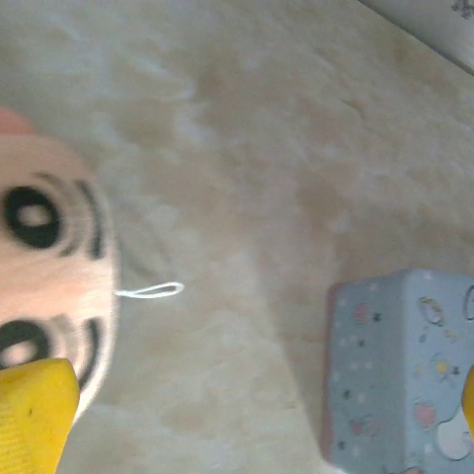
Advance the TCP 60 millimetres along its approach direction: would it remain short of the pink plush doll at x=37, y=267? no
Compute the x-y correction (end-effector frame, no approach) needed to point the gripper at the pink plush doll at x=37, y=267. In millimeters, please. The move is 75 millimetres left and 10 millimetres up.
Do you know how far the fingertips are from the blue cartoon tin at x=451, y=375, in millimeters? Close to 168 millimetres.
